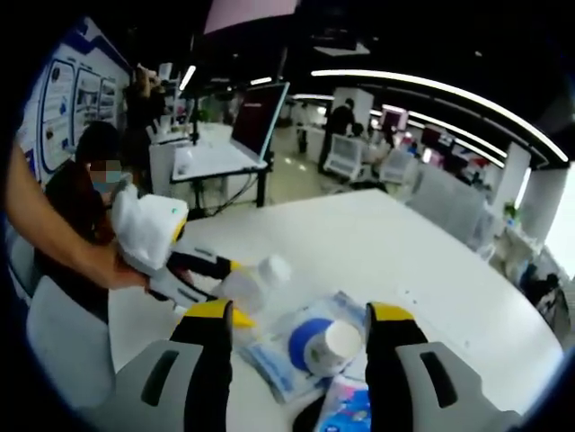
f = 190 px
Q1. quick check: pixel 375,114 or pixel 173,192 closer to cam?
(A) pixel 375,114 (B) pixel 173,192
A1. (B)

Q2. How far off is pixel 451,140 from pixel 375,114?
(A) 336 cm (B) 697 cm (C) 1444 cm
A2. (A)

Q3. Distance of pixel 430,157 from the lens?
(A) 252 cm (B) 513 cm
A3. (A)

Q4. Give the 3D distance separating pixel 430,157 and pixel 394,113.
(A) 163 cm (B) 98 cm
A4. (B)

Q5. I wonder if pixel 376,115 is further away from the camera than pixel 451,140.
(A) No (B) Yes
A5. (B)

